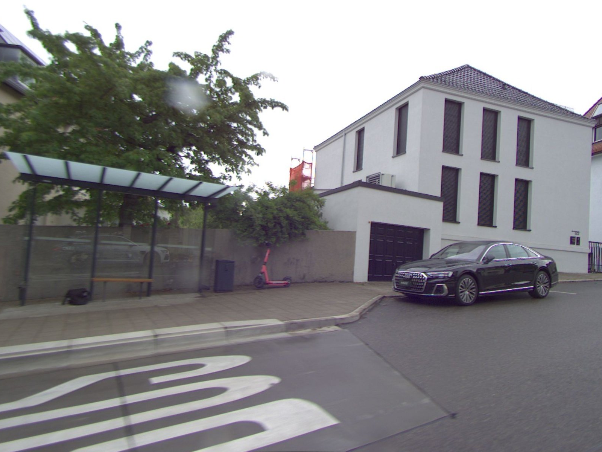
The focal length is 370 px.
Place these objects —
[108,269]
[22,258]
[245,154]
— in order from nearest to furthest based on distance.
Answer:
[22,258] < [108,269] < [245,154]

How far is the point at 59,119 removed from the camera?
29.4 ft

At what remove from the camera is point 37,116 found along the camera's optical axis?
8177 millimetres

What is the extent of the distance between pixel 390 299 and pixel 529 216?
41.4 feet

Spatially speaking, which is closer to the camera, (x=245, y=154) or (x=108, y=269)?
(x=108, y=269)

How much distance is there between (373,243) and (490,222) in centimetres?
736

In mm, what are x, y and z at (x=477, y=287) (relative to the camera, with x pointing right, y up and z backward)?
(4314, -1455, -9068)

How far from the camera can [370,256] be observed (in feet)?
43.5

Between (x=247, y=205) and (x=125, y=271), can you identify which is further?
(x=247, y=205)

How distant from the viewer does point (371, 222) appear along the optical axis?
13.0 meters

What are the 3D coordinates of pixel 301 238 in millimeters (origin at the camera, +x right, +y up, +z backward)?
(15, -392, -11516)

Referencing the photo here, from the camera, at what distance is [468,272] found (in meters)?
8.86

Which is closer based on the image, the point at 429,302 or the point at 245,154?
the point at 429,302

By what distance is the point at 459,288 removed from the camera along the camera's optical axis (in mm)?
8659

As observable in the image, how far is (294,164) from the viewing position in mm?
28693

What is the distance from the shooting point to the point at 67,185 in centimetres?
892

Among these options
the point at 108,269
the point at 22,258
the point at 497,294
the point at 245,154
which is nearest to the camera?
the point at 22,258

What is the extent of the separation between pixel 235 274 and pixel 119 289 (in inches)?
116

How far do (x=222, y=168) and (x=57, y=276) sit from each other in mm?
5655

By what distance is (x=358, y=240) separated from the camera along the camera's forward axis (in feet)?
41.5

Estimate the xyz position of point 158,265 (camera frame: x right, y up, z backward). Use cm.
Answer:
(-363, -97, -942)

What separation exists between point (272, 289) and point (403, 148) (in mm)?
10085

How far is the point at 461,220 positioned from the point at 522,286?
7.11 m
